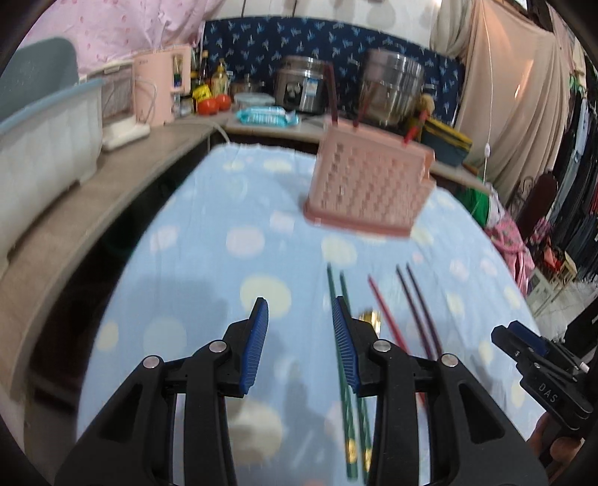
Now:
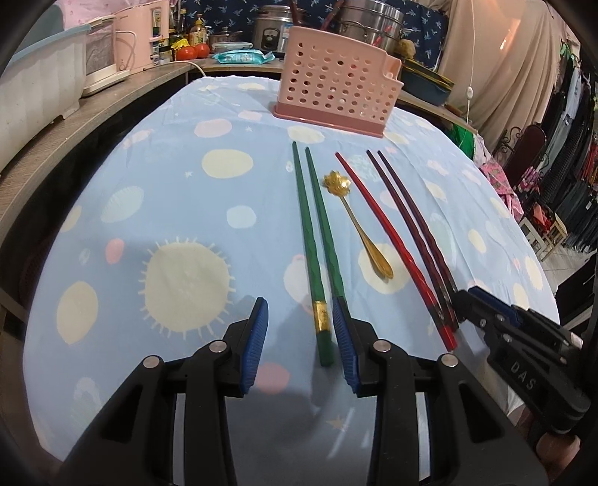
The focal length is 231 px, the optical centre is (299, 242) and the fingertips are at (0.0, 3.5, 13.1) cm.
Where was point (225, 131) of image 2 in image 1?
[259, 247]
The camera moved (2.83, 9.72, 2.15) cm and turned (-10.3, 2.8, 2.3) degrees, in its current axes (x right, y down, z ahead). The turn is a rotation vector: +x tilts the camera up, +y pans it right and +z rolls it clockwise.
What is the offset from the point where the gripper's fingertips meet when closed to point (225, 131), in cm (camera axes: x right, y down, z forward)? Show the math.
Same point in image 1: (259, 247)
Lens distortion: too large to triangulate
Depth by eye ≈ 25.5 cm
Right of the camera ≈ -9.3 cm
Down from the camera ≈ -14.0 cm
From the fingertips = (right, down, depth) - fingertips = (-9.3, -14.0, 25.5) - (0.0, 3.5, 13.1) = (-9.3, -17.5, 12.4) cm
Between the fingers? no
